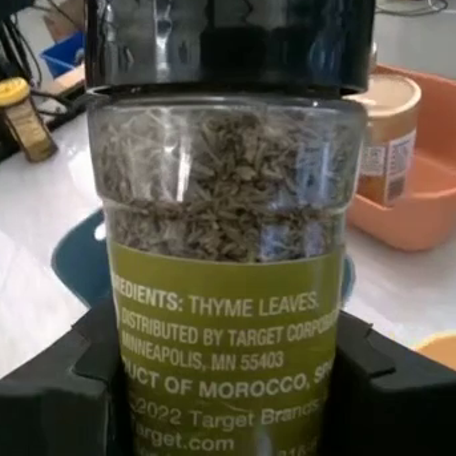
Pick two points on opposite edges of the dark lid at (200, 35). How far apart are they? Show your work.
True size ≈ 4.2 cm
Edges: (88, 35), (371, 35)
Size in the image = 371 - 88 = 283 px
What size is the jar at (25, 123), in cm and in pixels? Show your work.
True size ≈ 11.7 cm
Edges: (4, 81), (43, 159)
Size in the image = √((43 - 4)² + (159 - 81)²) = 87 px
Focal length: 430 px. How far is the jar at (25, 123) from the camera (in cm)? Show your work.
Distance from the camera = focal length · true size / size in the image = 430 · 11.7 / 87 = 57.8 cm
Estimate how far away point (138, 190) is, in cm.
6.0
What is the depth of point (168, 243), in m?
0.060
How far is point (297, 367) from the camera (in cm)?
6.3
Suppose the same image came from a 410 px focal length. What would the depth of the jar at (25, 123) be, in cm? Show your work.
Distance from the camera = focal length · true size / size in the image = 410 · 11.7 / 87 = 55.1 cm
